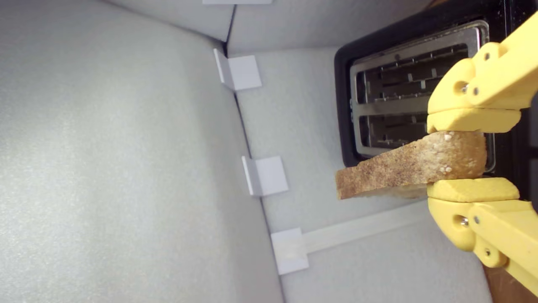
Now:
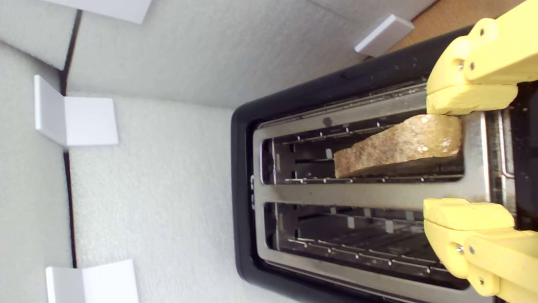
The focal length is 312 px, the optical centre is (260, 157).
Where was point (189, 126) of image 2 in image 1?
[304, 66]
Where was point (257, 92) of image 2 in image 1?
[356, 30]
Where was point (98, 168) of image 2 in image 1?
[253, 102]
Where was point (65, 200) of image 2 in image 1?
[240, 123]
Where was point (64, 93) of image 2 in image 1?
[227, 56]
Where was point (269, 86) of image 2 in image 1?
[366, 24]
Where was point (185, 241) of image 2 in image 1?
[309, 145]
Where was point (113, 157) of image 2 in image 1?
[260, 95]
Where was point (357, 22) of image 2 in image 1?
out of view
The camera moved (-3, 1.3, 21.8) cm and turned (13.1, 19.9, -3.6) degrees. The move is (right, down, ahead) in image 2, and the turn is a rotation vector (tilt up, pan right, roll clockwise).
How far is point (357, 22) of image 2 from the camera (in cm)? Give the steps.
In image 1: out of view, so can't triangulate
Depth ≈ 45.3 cm
